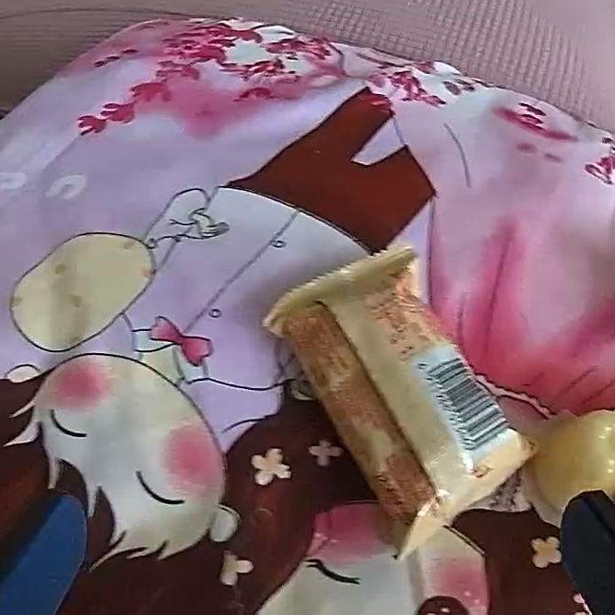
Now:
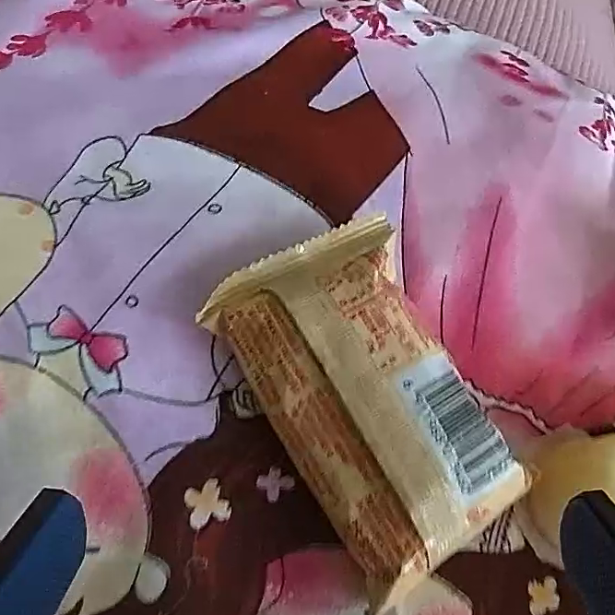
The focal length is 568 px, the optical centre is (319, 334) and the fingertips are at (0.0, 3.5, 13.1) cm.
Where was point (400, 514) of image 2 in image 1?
[417, 467]
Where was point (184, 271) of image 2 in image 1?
[256, 290]
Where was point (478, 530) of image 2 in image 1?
[486, 491]
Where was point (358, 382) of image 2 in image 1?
[384, 366]
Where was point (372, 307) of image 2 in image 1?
[394, 310]
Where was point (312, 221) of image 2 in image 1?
[354, 251]
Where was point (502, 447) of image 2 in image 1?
[500, 416]
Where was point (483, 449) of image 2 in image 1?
[483, 416]
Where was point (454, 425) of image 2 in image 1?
[459, 397]
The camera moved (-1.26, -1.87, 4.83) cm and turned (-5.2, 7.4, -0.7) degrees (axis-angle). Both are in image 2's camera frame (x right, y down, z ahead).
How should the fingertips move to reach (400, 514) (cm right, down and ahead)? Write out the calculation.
Match in image 1: (417, 467)
Lens distortion: small
With the camera's turn undone = (417, 467) rotated by (5.2, -7.4, 0.7) degrees = (340, 413)
Disparity in y = 413 - 514 = -101 px
Pixels from centre = 413 - 334 = 79 px
Depth = (focal length * move down - pixels from centre * move ahead) / disparity = (568 * (-1.87) - 79 * 4.83) / (-101) = (-1062.16 - 381.57) / (-101) = -1443.73 / (-101) = 14.3 cm
Right of the camera ~ 2.1 cm
Down from the camera ~ 4.7 cm
Offset = (right, down, depth) - fingertips = (2.1, 4.7, 14.3) - (0.0, 3.5, 13.1) = (2.1, 1.2, 1.2) cm
Between the fingers? maybe
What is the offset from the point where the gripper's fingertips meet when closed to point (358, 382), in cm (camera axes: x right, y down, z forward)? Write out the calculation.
Match in image 1: (384, 366)
Lens distortion: small
With the camera's turn undone = (384, 366) rotated by (5.2, -7.4, 0.7) degrees = (310, 315)
Disparity in y = 315 - 382 = -67 px
Pixels from centre = 315 - 334 = -19 px
Depth = (focal length * move down - pixels from centre * move ahead) / disparity = (568 * (-1.87) - (-19) * 4.83) / (-67) = (-1062.16 - (-91.77)) / (-67) = -970.39 / (-67) = 14.5 cm
Right of the camera = (x - centre x) * depth / focal length = (358 - 319) * 14.5 / 568 = 1.0 cm
Down from the camera = (y - centre y) * depth / focal length = (382 - 334) * 14.5 / 568 = 1.2 cm
Offset = (right, down, depth) - fingertips = (1.0, 1.2, 14.5) - (0.0, 3.5, 13.1) = (1.0, -2.3, 1.4) cm
Between the fingers? no
